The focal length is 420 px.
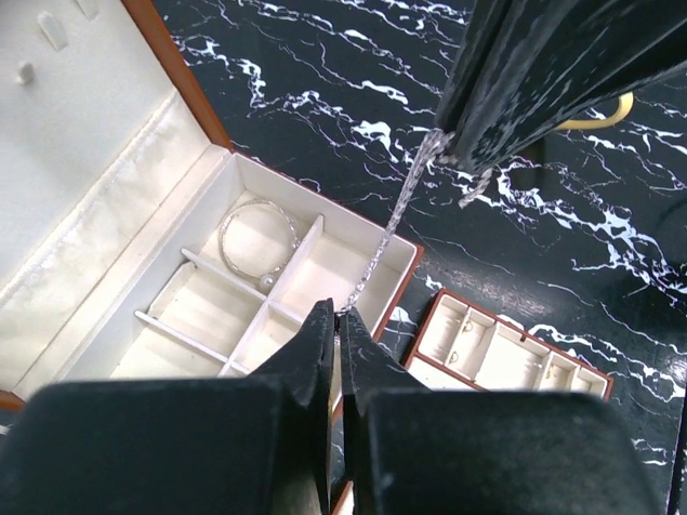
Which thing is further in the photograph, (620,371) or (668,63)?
(620,371)

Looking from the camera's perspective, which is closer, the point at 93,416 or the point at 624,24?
the point at 93,416

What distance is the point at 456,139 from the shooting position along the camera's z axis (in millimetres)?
99

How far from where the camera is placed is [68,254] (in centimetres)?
26.5

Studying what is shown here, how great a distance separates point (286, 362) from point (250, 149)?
35.2 centimetres

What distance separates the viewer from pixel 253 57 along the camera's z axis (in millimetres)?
450

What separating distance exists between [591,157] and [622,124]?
65 mm

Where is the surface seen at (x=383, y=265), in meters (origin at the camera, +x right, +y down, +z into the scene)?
(0.035, 0.007, 0.373)

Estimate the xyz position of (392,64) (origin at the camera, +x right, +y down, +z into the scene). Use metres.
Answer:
(0.053, -0.211, 0.461)

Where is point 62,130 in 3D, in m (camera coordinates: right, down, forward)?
(-0.159, -0.072, 0.237)

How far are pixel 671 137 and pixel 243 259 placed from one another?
0.474 m

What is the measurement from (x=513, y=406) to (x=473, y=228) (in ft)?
1.259

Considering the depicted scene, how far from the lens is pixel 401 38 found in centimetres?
47.6

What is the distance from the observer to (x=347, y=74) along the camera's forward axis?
45.2 cm

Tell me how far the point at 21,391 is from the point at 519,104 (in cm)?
32.3

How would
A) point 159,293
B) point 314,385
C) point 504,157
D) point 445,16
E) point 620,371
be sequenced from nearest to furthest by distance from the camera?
point 314,385 → point 504,157 → point 159,293 → point 620,371 → point 445,16

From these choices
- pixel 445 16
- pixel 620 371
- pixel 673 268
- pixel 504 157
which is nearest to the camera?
pixel 504 157

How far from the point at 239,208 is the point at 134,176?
97 millimetres

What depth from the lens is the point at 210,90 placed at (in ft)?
1.415

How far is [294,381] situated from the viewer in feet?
0.262

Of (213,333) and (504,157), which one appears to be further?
(213,333)

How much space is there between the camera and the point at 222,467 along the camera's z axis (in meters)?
0.030

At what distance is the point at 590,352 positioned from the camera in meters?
0.366
